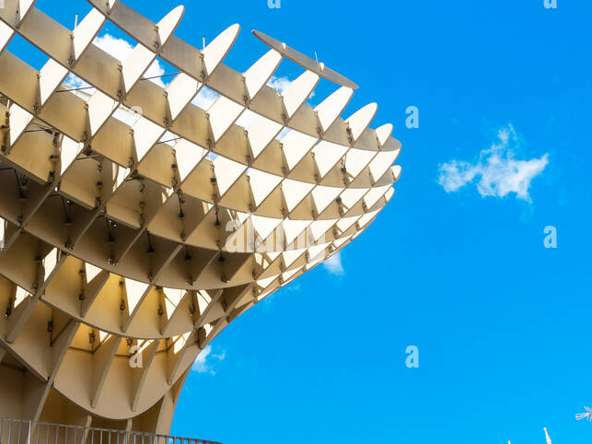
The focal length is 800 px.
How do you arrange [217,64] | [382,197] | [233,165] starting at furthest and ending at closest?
[382,197] > [233,165] > [217,64]

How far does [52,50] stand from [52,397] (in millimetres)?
11124

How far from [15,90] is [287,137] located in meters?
6.41

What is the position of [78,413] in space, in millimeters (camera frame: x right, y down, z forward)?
(-6022, 5282, 21738)

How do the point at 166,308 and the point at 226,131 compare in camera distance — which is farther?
the point at 166,308

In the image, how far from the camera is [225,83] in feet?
53.0

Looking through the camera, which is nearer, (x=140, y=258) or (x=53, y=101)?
(x=53, y=101)

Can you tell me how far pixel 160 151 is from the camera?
18358 mm

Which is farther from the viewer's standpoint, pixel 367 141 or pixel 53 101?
pixel 367 141

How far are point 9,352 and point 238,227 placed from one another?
262 inches

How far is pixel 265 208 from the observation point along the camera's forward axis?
65.3 ft

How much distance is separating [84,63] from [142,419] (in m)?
12.2

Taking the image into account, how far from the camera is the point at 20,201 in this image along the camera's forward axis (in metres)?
18.3

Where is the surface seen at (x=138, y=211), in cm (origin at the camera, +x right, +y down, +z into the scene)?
(-379, -25, 1924)

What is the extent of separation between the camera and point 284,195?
66.8 ft

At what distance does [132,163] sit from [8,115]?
107 inches

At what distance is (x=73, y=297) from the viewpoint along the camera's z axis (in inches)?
796

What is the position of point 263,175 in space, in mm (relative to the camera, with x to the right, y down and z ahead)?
(-801, -1131, 19826)

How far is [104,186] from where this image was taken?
18422 millimetres

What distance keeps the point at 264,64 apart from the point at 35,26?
4.52 m

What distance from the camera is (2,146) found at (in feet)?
54.1

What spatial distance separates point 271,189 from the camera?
1948 cm

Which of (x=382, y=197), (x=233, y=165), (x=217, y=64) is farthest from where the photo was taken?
(x=382, y=197)
